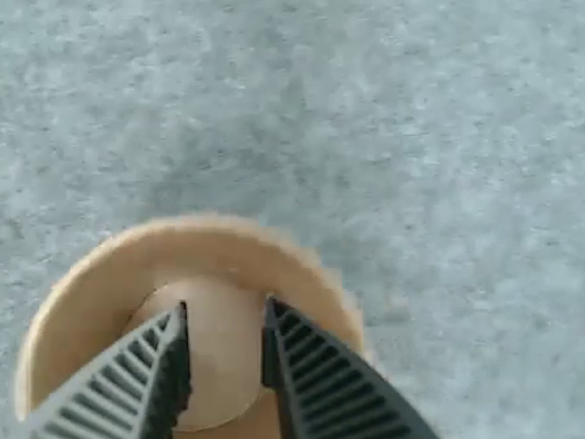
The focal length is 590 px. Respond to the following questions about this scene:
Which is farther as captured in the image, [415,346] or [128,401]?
[415,346]

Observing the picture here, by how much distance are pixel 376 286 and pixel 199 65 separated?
0.344 feet

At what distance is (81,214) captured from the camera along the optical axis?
205 mm

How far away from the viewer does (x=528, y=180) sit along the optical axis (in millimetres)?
231

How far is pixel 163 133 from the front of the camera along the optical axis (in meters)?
0.21

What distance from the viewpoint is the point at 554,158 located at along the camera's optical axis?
23.3 cm

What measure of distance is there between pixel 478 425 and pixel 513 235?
2.77 inches

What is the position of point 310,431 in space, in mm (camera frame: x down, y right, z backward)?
(33, 3, -91)

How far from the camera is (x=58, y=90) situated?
210mm

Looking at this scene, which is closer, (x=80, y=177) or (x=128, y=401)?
(x=128, y=401)

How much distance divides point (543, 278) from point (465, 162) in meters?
0.05

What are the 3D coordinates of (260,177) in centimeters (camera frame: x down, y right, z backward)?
(-1.6, -1.2, -21.8)

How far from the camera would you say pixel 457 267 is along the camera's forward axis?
222mm

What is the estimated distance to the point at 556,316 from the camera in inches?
8.74

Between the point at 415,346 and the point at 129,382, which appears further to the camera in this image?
the point at 415,346

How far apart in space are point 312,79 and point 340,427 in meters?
0.16

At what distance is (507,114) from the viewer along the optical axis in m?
0.23

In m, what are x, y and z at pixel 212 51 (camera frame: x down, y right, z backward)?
(-0.063, -0.030, -0.223)

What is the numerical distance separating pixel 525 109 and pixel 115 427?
0.20m

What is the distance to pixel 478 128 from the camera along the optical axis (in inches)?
9.13

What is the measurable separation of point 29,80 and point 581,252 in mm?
212
